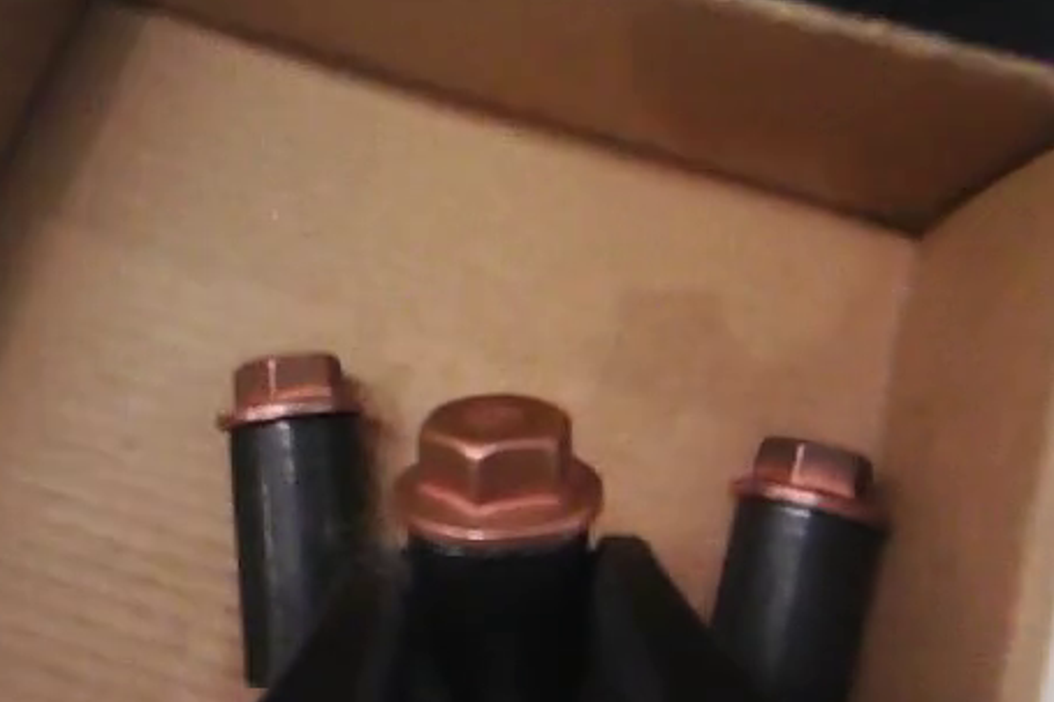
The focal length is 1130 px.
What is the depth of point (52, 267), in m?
0.15
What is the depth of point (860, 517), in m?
0.14
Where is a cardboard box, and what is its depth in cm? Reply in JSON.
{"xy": [142, 105], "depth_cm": 15.4}
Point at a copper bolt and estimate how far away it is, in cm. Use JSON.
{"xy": [496, 480], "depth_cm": 10.1}
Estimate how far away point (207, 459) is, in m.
0.15
